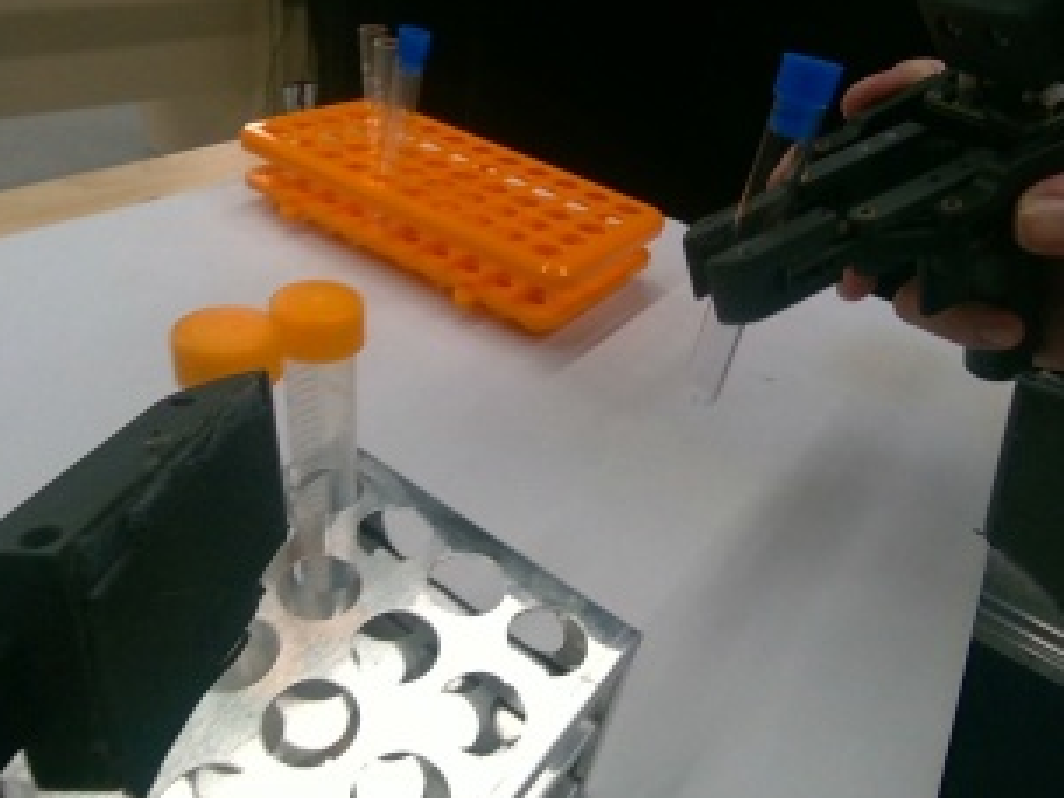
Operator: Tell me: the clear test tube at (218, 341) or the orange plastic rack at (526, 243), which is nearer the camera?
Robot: the clear test tube
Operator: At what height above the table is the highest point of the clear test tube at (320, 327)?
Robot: about 12.8 cm
